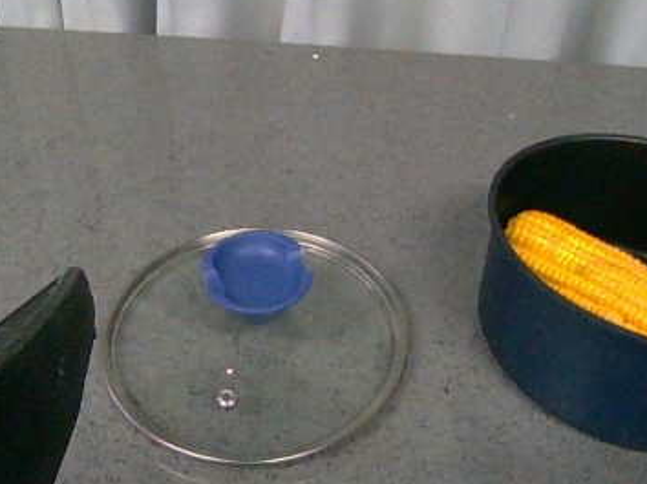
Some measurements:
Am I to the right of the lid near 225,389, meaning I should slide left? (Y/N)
Y.
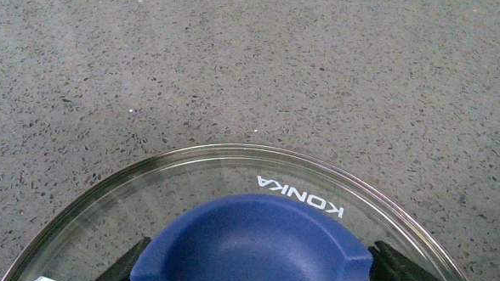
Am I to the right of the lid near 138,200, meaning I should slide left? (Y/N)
Y.
